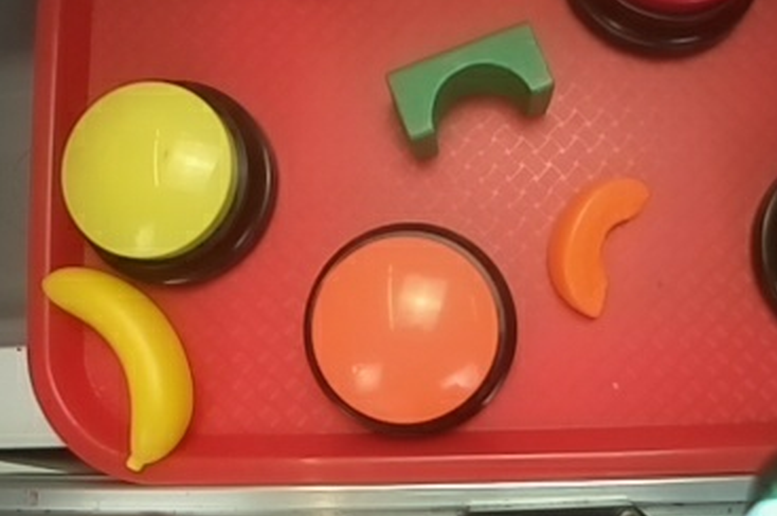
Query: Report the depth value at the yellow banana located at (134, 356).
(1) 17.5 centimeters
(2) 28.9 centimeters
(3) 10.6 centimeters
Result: 2
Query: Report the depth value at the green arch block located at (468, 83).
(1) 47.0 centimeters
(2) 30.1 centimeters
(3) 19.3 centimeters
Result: 2
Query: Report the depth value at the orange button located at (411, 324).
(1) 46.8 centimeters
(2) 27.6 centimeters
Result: 2
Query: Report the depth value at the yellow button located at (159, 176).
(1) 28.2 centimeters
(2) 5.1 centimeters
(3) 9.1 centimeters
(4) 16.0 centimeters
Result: 1
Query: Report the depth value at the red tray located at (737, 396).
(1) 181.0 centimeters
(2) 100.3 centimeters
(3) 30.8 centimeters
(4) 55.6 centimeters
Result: 3
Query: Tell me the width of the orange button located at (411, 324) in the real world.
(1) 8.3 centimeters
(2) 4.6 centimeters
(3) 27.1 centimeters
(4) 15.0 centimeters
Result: 1
